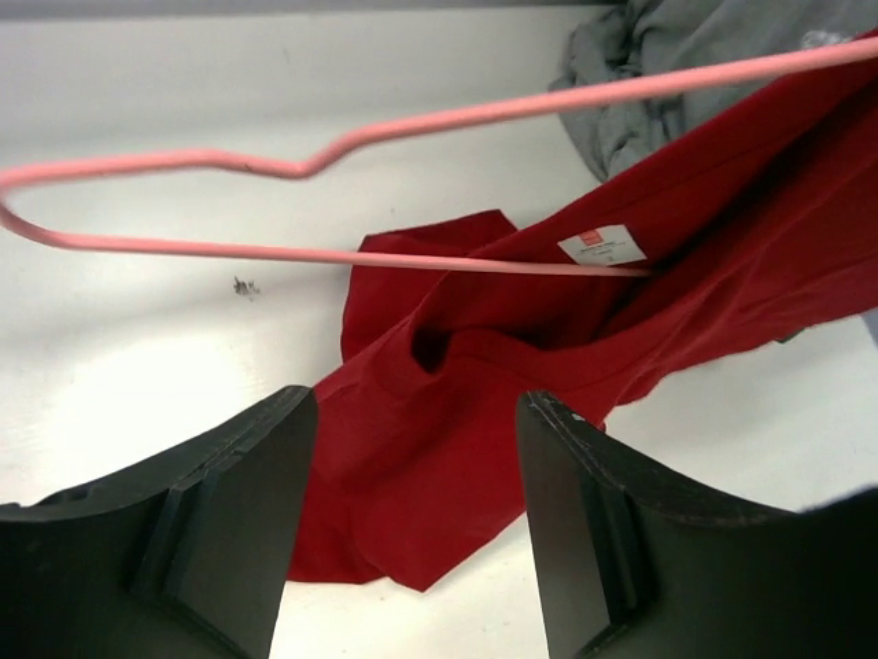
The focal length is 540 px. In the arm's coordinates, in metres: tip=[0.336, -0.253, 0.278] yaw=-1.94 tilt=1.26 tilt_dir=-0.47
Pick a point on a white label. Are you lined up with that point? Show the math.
White label: at (608, 246)
Going straight down, the gripper lands at: (321, 480)
Error right in the image ≈ 0.069 m
Error up in the image ≈ 0.060 m
Image right, in the arm's axes = (cos(yaw), sin(yaw)) = (cos(-1.94), sin(-1.94)) = (-0.361, -0.933)
Image up, in the arm's axes = (-sin(yaw), cos(yaw)) = (0.933, -0.361)
Move = error right * image right + error up * image up = 0.069 * (-0.361, -0.933) + 0.060 * (0.933, -0.361) = (0.031, -0.086) m
New position = tip + move = (0.336, -0.253) + (0.031, -0.086) = (0.367, -0.339) m
Length of the move = sqrt(0.031^2 + (-0.086)^2) = 0.091 m
Lined up (within 0.02 m)? 0.091 >= 0.02, so no
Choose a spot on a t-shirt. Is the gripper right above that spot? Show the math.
T-shirt: at (751, 213)
Going straight down, the gripper lands at: (321, 480)
Error right in the image ≈ 0.097 m
Error up in the image ≈ 0.058 m
Image right, in the arm's axes = (cos(yaw), sin(yaw)) = (cos(-1.94), sin(-1.94)) = (-0.361, -0.933)
Image up, in the arm's axes = (-sin(yaw), cos(yaw)) = (0.933, -0.361)
Move = error right * image right + error up * image up = 0.097 * (-0.361, -0.933) + 0.058 * (0.933, -0.361) = (0.019, -0.111) m
New position = tip + move = (0.336, -0.253) + (0.019, -0.111) = (0.355, -0.364) m
Length of the move = sqrt(0.019^2 + (-0.111)^2) = 0.113 m
Lined up (within 0.02 m)? 0.113 >= 0.02, so no
